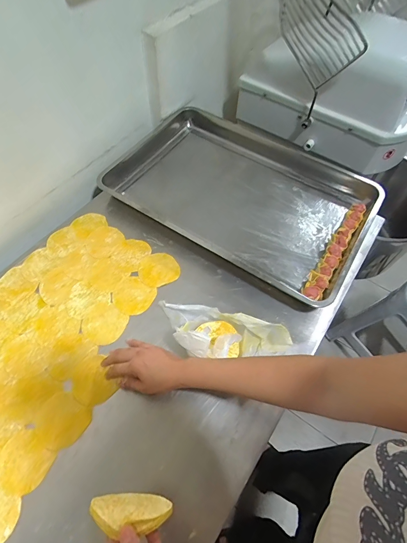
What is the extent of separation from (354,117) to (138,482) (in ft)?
3.07

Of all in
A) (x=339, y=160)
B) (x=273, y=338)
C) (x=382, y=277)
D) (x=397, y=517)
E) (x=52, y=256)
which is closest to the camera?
(x=397, y=517)

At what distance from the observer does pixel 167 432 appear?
1.681 feet

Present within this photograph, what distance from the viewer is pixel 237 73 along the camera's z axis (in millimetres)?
1061

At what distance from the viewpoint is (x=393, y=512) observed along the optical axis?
0.19m

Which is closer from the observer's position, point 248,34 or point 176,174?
point 176,174

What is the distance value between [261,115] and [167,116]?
0.32 metres

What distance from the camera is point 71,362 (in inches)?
21.75

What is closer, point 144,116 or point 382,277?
point 144,116

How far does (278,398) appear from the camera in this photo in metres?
0.41

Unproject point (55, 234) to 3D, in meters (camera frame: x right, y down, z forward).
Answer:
(-0.333, -0.083, 0.698)

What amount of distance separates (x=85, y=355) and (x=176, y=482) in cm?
25.7

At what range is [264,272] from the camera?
2.203 feet

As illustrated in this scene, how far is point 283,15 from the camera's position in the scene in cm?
76.6

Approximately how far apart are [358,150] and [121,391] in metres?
0.86

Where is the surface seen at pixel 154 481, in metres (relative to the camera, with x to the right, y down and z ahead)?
(-0.076, 0.329, 0.487)

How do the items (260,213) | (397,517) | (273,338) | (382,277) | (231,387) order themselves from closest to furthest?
(397,517), (231,387), (273,338), (260,213), (382,277)

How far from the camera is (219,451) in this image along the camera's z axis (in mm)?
500

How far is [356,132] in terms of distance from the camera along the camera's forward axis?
2.695 feet

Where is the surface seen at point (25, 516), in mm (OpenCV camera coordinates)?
(-254, 349, 442)

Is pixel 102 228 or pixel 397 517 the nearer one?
pixel 397 517

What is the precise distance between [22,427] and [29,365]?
9.9 centimetres

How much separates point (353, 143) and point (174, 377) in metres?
0.79
